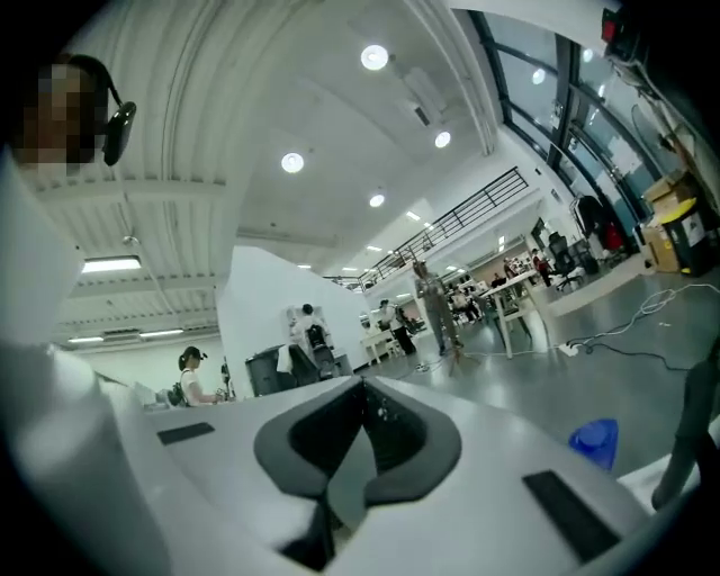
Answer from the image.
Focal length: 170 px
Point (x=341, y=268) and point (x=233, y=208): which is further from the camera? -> point (x=341, y=268)
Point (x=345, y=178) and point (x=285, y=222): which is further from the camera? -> point (x=285, y=222)
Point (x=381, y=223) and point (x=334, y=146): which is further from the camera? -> point (x=381, y=223)
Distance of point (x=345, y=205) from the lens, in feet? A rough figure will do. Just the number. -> 20
